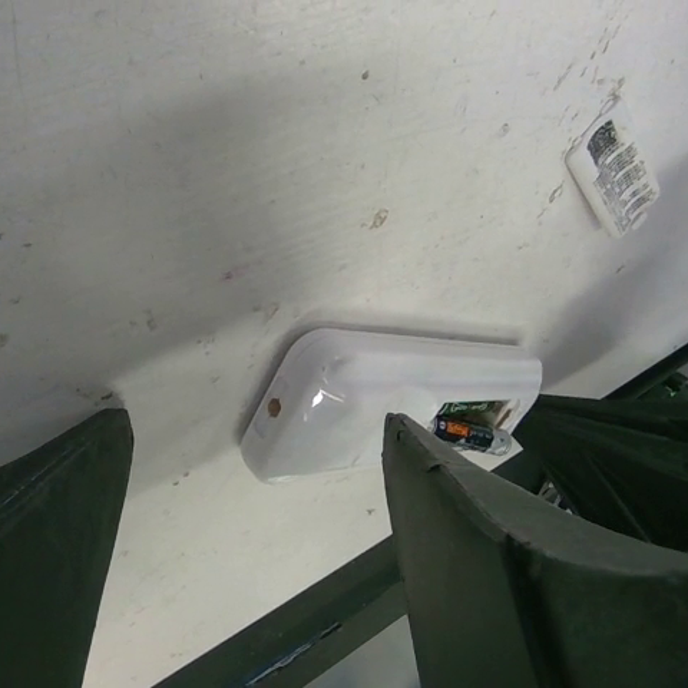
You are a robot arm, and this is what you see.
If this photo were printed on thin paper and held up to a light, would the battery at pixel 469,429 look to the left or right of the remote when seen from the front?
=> right
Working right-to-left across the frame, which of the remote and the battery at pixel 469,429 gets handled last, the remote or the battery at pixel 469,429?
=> the remote
